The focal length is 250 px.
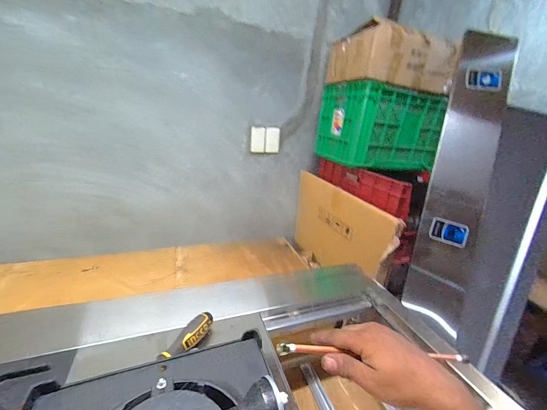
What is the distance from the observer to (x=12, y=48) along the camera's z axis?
0.790m

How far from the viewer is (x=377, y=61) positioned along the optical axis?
34.24 inches

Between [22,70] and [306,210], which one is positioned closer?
[22,70]

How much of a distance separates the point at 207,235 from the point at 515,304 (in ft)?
4.298

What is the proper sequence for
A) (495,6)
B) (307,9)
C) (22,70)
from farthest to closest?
(495,6) → (307,9) → (22,70)

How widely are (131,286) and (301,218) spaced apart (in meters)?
0.824

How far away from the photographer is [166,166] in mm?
1064

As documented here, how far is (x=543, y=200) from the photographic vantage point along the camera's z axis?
85.1 centimetres

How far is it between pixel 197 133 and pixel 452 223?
1.058 metres

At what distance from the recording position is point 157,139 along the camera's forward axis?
1.021 m

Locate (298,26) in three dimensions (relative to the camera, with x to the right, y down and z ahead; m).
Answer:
(0.110, -0.773, 1.061)

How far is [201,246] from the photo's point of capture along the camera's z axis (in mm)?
1228

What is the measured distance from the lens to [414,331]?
0.514 m

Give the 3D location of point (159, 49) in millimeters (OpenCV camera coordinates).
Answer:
(-410, -564, 885)

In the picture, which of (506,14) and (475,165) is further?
(506,14)

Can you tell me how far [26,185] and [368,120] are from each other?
135.3 cm

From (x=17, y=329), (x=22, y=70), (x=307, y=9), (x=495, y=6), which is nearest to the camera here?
(x=17, y=329)

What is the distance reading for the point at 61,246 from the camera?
3.598ft

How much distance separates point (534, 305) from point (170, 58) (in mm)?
2258

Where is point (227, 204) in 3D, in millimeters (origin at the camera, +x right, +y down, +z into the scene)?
(-227, -3, 1220)

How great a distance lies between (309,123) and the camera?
48.02 inches

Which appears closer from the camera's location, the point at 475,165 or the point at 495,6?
the point at 475,165

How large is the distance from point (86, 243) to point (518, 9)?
2576 mm
